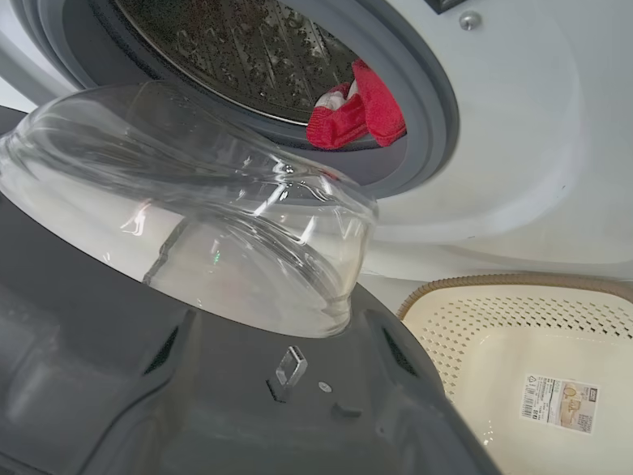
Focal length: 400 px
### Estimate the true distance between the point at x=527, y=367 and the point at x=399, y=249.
About 23.8 cm.

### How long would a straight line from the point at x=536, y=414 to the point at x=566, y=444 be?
About 4.7 cm.

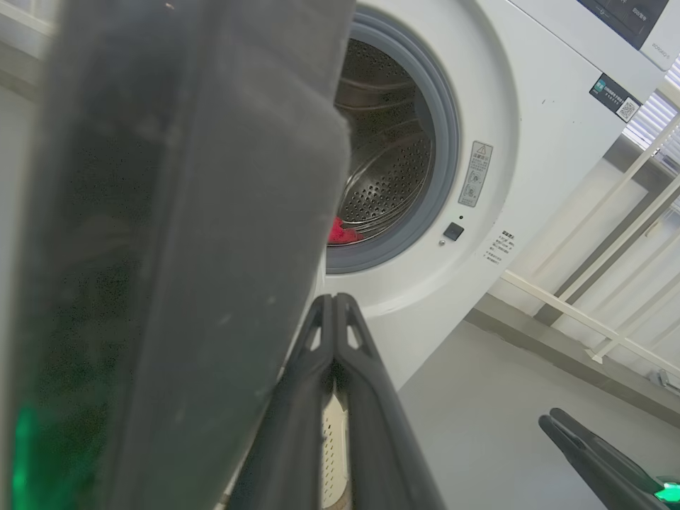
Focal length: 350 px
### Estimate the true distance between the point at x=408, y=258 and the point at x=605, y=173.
About 101.7 cm.

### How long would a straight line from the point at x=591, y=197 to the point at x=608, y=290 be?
About 37.6 cm.

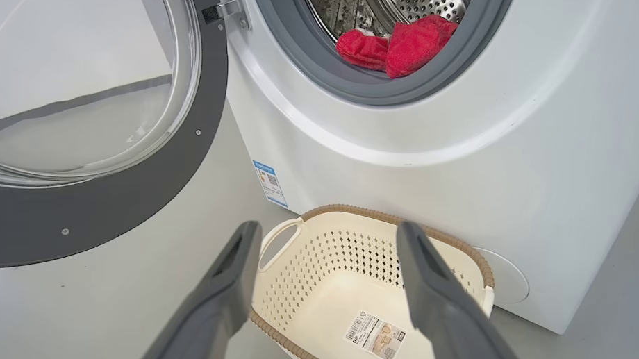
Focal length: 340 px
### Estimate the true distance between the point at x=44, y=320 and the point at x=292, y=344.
About 56.9 cm.

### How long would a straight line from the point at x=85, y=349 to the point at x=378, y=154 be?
About 61.2 cm.

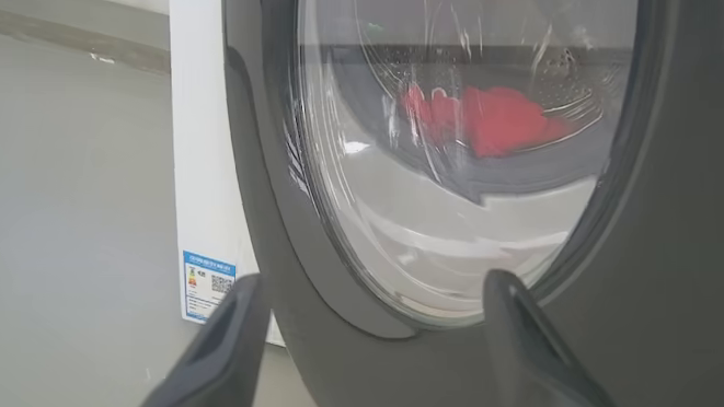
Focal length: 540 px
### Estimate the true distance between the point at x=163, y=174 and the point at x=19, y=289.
About 30.7 cm.

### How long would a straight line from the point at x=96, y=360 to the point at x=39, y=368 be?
About 6.2 cm.

